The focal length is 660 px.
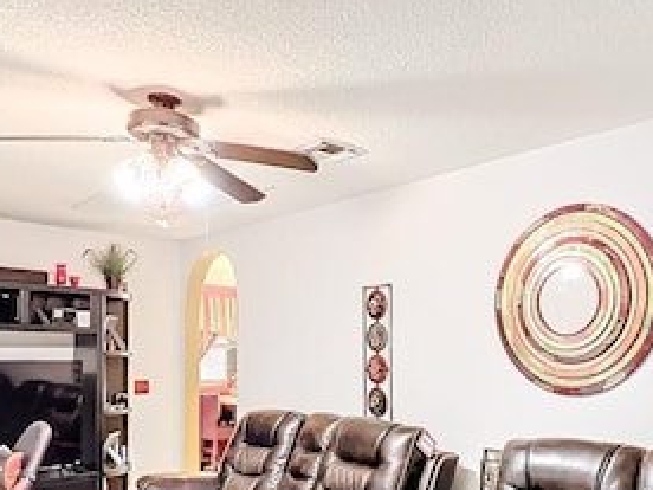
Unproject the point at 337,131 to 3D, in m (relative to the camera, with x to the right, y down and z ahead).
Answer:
(0.08, -0.50, 3.29)

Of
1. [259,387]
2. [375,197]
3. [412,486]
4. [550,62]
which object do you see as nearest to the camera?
[550,62]

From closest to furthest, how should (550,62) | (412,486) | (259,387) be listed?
(550,62), (412,486), (259,387)

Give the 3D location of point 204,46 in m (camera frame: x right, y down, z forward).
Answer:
(-0.38, -0.63, 2.47)

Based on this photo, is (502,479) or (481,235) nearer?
(502,479)

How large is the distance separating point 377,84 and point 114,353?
3.71 meters

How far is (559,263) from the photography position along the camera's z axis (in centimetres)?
316

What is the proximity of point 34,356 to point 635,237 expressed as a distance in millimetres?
4500

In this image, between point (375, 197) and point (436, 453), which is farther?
point (375, 197)

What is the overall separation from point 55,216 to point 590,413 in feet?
13.6

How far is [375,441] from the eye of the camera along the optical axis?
11.6 ft

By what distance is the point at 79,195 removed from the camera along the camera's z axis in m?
4.67

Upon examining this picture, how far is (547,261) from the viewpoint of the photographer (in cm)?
321

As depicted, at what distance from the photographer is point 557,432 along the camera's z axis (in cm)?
305

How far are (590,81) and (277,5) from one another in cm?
120

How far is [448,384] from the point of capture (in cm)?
363

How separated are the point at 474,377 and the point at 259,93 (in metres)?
1.79

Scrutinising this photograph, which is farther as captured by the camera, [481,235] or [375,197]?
[375,197]

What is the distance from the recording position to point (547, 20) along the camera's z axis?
214cm

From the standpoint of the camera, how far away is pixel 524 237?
3.37 meters

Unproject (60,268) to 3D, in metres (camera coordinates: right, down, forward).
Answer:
(-1.97, 0.24, 5.47)

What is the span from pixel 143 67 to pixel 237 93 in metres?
0.36

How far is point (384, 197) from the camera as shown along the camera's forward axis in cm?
430
